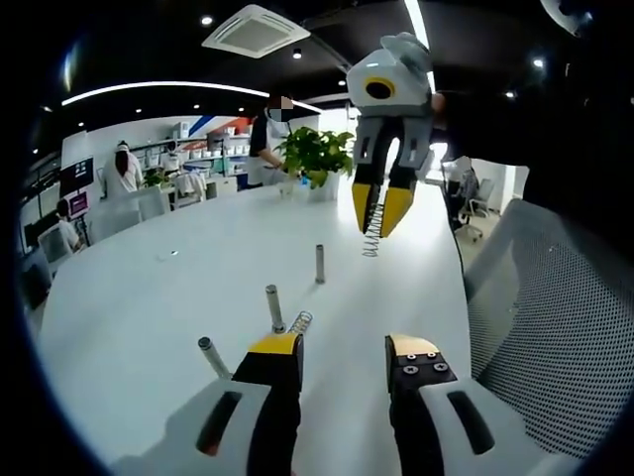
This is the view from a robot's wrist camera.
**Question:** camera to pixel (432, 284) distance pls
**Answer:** Estimated at 30.4 cm.

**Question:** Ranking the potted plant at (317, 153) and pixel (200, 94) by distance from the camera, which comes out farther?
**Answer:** Farther: pixel (200, 94)

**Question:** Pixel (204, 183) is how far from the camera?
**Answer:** 210.9 cm or so.

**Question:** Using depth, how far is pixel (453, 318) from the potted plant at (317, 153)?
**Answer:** Around 71.6 cm.

